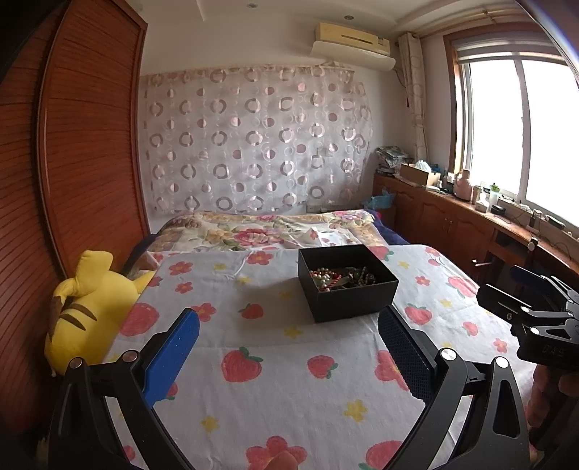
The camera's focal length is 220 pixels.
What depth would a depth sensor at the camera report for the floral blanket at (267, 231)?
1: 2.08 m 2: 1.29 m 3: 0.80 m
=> 2
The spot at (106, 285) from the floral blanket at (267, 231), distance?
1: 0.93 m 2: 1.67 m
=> 1
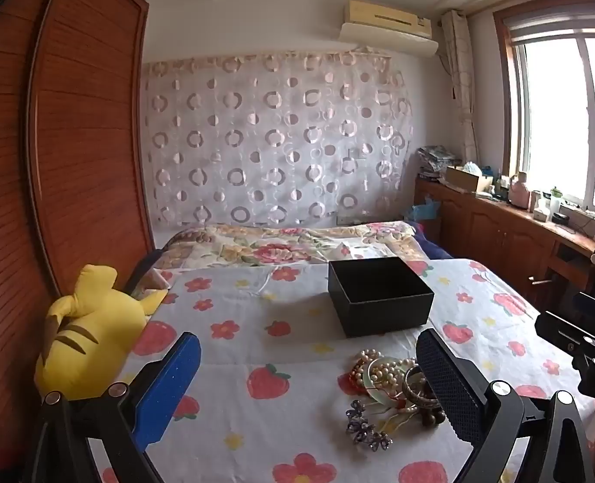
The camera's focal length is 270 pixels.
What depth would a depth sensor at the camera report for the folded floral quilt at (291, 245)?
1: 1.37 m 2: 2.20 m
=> 1
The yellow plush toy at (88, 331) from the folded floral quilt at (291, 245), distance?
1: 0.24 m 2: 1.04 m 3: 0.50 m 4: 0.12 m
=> 2
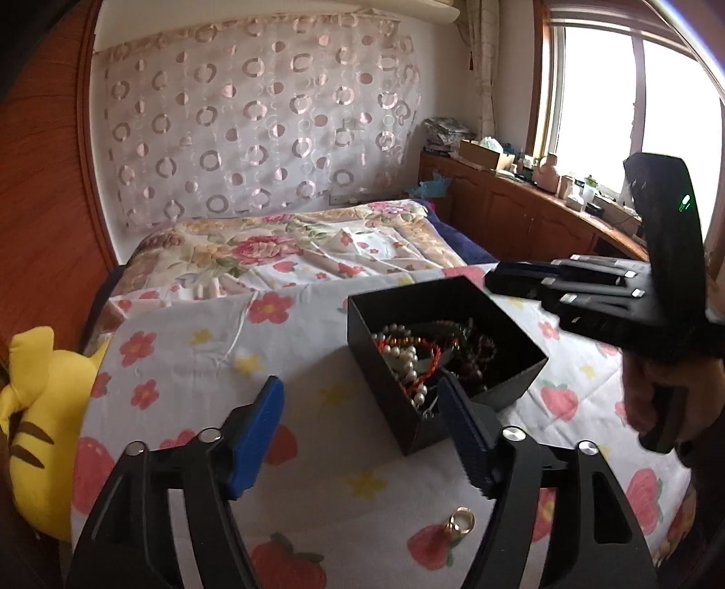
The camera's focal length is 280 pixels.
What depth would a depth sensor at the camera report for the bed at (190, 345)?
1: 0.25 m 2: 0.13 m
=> 1
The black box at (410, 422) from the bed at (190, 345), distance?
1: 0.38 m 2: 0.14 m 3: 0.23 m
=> 3
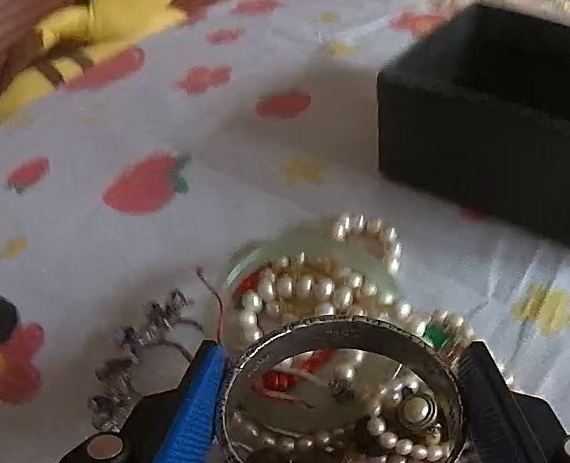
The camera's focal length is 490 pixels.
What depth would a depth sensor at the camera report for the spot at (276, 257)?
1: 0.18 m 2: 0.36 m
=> 1
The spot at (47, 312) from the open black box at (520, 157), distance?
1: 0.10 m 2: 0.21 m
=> 2
